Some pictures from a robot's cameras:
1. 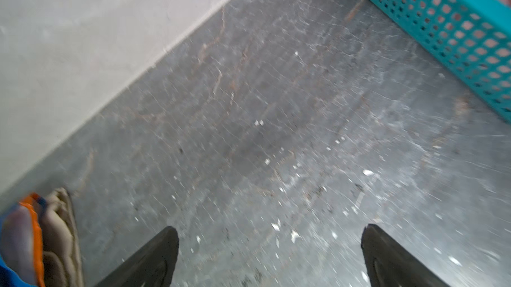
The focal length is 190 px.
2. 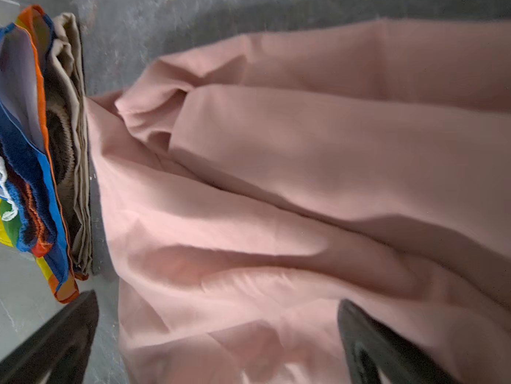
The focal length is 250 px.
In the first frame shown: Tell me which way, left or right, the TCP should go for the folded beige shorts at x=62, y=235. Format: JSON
{"value": "left"}
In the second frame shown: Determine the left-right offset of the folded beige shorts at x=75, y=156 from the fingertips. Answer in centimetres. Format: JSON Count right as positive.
{"right_cm": -17.0}
